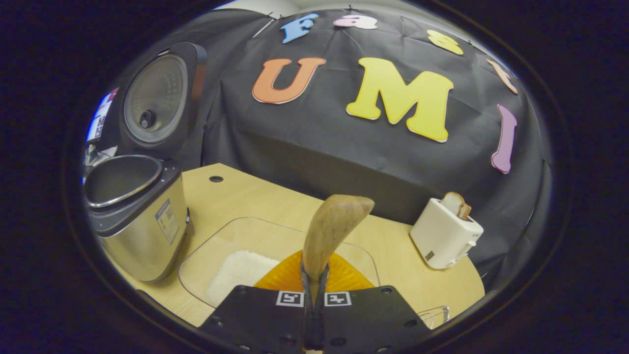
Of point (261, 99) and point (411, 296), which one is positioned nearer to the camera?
point (411, 296)

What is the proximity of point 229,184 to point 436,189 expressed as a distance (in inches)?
27.73

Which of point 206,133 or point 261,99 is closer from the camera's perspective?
point 261,99

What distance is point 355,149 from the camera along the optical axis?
1.658ft

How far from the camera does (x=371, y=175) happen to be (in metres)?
0.510

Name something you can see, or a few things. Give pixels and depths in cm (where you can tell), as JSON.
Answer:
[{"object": "rice cooker", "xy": [135, 216]}, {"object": "clear tray", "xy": [236, 241]}, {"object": "toaster", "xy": [444, 231], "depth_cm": 28.4}, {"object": "pale wooden desk", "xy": [275, 201], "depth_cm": 47.8}, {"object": "wooden spoon", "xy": [331, 231], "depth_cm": 9.3}]

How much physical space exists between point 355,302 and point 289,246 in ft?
0.866

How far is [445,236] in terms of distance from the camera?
0.901 feet

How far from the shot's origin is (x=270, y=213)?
16.18 inches

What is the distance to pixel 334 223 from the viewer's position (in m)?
0.092

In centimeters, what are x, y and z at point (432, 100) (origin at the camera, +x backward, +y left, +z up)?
(-34.1, -39.7, 34.2)

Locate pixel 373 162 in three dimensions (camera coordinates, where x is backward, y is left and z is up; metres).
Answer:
(-0.492, -0.197, 0.104)

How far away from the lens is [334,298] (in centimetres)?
6.6

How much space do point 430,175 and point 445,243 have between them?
26.0cm

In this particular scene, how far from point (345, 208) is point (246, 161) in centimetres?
71.1

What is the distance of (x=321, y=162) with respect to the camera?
564 mm

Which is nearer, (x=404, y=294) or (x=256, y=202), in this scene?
(x=404, y=294)

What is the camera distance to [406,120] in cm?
41.0
